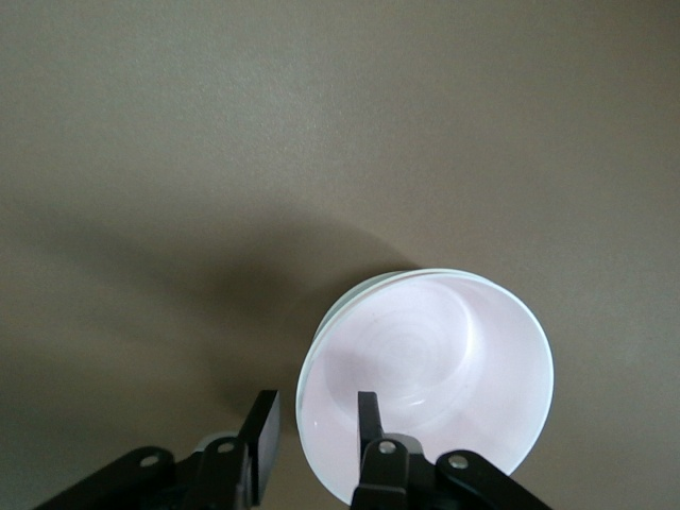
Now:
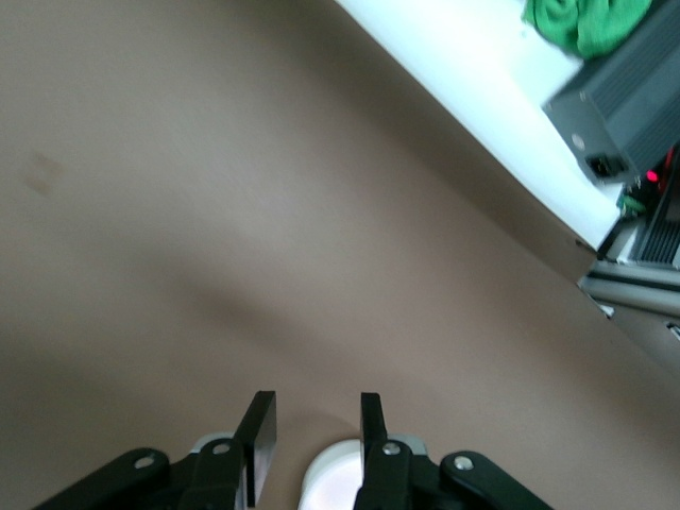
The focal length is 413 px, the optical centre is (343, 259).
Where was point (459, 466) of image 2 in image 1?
on the gripper
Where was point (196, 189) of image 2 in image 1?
out of view
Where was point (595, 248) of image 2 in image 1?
out of view
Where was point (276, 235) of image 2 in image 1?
out of view
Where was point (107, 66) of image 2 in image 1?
out of view
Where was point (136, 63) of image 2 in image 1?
out of view
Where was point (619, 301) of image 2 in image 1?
out of view
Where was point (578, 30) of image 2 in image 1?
out of view
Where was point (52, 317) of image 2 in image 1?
out of view
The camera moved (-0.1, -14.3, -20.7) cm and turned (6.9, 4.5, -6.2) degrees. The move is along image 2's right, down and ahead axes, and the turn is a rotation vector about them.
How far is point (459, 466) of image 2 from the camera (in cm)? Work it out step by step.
Same point in image 1: it moves with the camera, so can't triangulate
Estimated depth ≈ 10.6 cm
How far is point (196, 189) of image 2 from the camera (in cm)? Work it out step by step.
Same point in image 1: out of view, so can't triangulate
Estimated depth ≈ 36.8 cm
